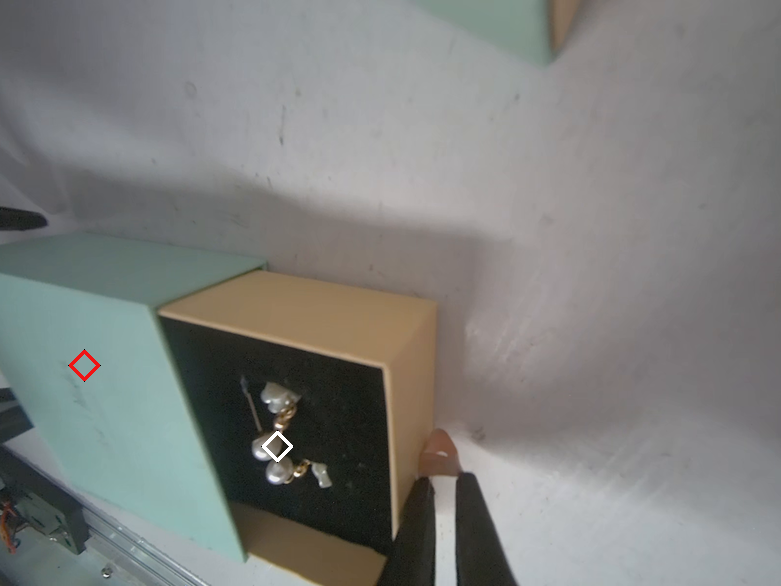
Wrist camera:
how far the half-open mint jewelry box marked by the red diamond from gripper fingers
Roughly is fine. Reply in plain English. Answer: Looks like 4 in.
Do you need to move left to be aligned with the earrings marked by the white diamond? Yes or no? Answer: yes
